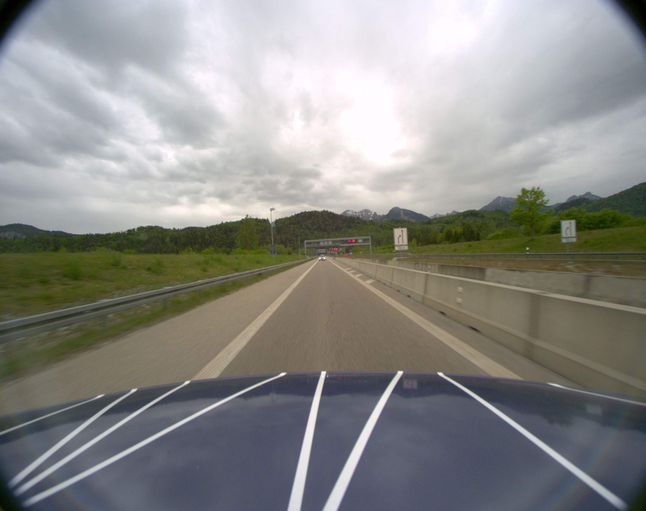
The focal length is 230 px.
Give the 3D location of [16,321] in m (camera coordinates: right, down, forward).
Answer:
(-8.47, 1.73, 6.23)

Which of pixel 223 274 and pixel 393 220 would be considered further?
pixel 393 220

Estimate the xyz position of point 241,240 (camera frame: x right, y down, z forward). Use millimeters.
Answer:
(-21411, -4465, 58549)

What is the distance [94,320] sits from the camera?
180 inches

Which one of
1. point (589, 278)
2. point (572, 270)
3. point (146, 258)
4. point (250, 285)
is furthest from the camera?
point (146, 258)

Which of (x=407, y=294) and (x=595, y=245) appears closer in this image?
(x=407, y=294)

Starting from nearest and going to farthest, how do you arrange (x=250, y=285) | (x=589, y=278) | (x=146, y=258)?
1. (x=589, y=278)
2. (x=250, y=285)
3. (x=146, y=258)

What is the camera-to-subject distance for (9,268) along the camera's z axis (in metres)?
8.84

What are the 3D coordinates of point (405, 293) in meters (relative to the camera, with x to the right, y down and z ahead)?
(2.91, 1.27, 8.14)

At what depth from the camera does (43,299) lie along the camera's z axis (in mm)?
7491

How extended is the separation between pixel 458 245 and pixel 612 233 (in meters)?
25.3

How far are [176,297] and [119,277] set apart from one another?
7088 millimetres

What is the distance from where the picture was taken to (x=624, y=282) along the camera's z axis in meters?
5.17

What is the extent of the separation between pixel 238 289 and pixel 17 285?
7.42 metres

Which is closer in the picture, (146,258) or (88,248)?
(146,258)

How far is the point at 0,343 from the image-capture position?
3.28 metres

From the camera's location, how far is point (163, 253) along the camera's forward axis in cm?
1941

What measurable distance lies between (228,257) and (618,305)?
104ft

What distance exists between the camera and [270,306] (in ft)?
25.6

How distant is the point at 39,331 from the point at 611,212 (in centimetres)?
4513

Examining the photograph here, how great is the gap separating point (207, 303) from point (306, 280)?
7458mm

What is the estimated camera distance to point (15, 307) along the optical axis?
22.2 feet

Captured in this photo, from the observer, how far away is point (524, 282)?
24.2ft
